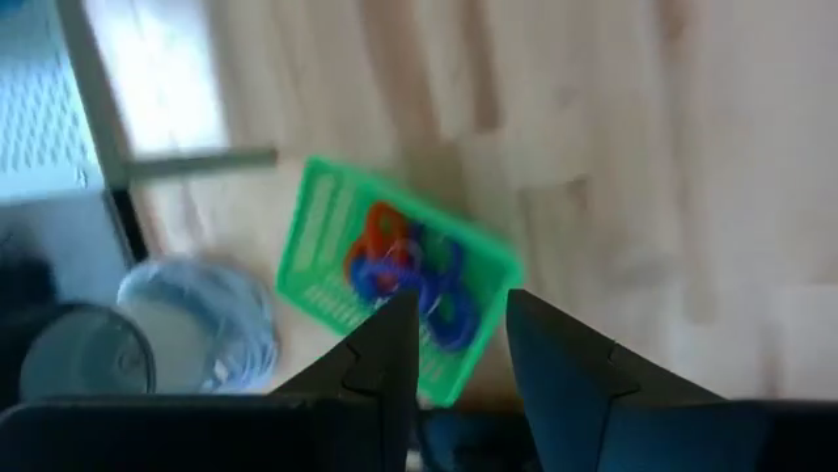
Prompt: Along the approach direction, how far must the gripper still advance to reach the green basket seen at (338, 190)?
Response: 0.201 meters in the pointing direction.

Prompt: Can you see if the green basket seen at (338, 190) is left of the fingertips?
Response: yep

